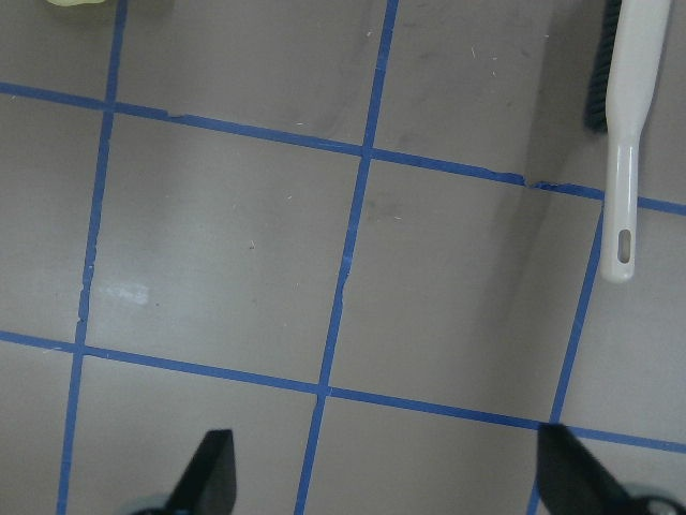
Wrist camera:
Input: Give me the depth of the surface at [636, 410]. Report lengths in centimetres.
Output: 50.5 cm.
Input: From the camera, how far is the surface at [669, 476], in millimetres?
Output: 515 mm.
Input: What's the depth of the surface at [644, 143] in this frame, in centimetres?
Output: 47.1 cm.
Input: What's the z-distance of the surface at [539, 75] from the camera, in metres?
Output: 0.462 m.
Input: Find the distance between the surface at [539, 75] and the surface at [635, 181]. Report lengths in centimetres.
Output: 13.3 cm.
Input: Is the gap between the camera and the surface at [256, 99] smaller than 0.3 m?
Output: No.
